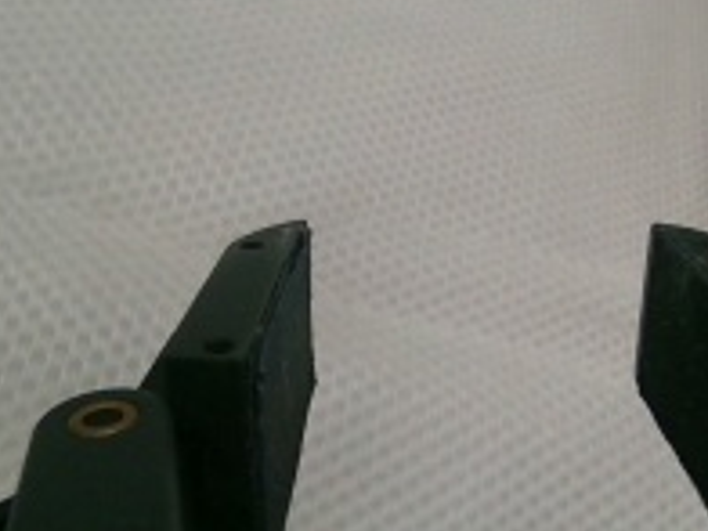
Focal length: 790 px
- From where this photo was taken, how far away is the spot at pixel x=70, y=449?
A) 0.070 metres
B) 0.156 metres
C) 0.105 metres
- A) 0.070 metres
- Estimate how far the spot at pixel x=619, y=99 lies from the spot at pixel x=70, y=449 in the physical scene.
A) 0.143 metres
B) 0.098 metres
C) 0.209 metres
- C) 0.209 metres
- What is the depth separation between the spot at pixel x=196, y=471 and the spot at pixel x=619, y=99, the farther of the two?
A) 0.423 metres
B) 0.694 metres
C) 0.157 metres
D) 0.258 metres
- C) 0.157 metres
